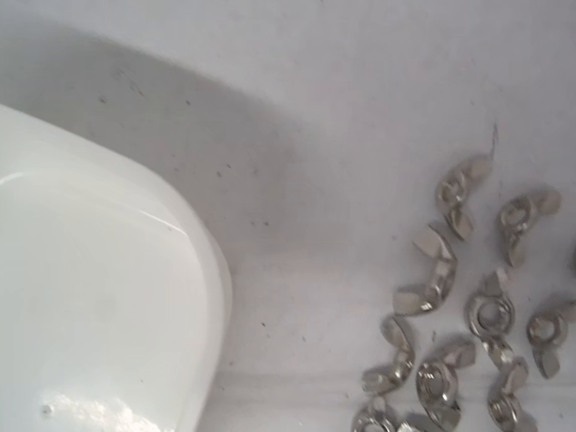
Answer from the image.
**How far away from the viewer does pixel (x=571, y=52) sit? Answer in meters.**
Around 0.196 m.

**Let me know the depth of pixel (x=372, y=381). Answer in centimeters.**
Pixel (x=372, y=381) sits about 18.7 cm away.

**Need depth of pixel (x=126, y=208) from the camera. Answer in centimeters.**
Maybe 20.8 cm.

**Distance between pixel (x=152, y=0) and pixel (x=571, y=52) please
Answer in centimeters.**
Around 19.2 cm.

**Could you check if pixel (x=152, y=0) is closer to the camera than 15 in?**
Yes

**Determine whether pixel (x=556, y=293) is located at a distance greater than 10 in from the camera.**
No

